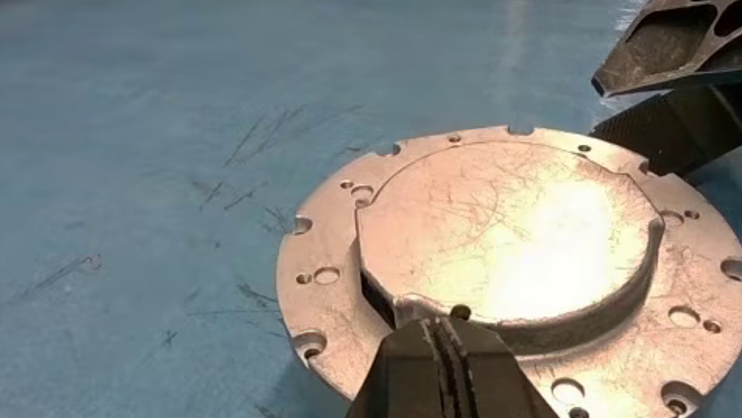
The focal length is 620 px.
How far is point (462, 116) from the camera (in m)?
0.26
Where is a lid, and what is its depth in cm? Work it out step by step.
Position in the image: (508, 230)
Opposite edges: (302, 206), (734, 364)
Span in pixels = √((734 − 302)² + (364 − 206)²) = 460 px
Physical span ≈ 9.2 cm
Depth = focal length × physical span / span in pixels = 620 × 9.2 / 460 = 12.4 cm
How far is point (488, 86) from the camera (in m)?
0.28
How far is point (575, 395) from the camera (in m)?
0.10
